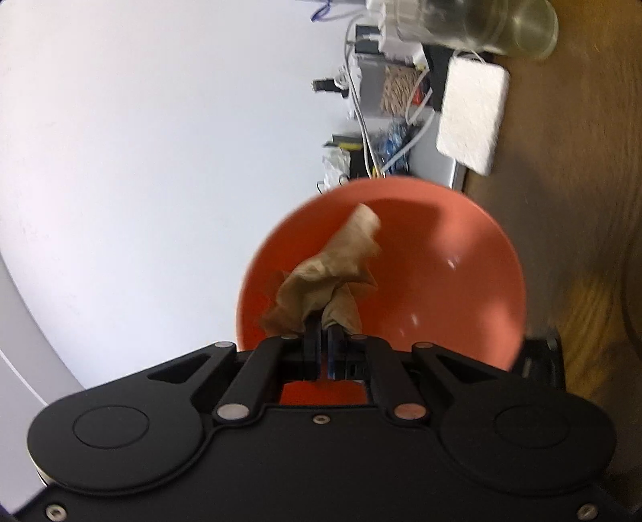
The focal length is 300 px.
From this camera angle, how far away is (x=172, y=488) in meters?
0.03

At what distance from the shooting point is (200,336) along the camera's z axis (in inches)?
45.36

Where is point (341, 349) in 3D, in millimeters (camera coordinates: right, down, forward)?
(6, 28, 104)

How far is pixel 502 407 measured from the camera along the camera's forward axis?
0.171 feet

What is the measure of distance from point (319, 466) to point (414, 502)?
0.055 feet

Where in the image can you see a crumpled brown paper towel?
(328,276)

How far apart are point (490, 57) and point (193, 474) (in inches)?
13.63

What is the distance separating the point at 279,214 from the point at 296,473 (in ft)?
2.80

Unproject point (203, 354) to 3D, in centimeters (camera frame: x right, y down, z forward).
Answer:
(-3.6, 2.6, 8.3)

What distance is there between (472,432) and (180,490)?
2.08 inches

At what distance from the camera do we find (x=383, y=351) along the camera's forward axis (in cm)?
9.2

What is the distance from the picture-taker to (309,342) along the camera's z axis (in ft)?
0.35

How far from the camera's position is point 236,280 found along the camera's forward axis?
998 mm

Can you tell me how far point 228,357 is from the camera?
3.30 inches

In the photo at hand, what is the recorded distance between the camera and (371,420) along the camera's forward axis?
0.184 ft
